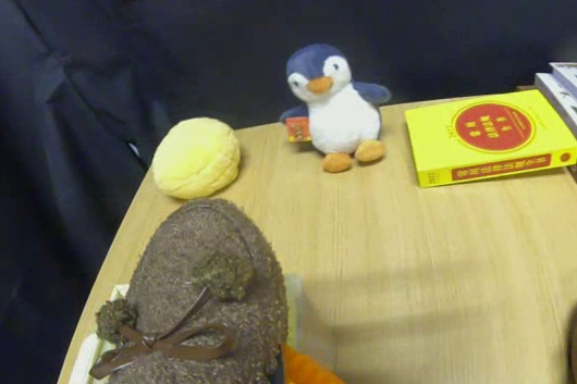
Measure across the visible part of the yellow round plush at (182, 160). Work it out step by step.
True size ≈ 16.0 cm
Opposite edges: (151, 166), (240, 150)
Apparent size = √((240 - 151)² + (166 - 150)²) = 90 px
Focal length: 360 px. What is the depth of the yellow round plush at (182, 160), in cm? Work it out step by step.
Distance from the camera = focal length · true size / apparent size = 360 · 16.0 / 90 = 64.0 cm
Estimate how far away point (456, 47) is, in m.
0.604
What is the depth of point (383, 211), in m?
0.496
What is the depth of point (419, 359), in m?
0.329
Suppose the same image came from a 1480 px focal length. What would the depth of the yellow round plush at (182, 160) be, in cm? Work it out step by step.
Distance from the camera = focal length · true size / apparent size = 1480 · 16.0 / 90 = 263.1 cm
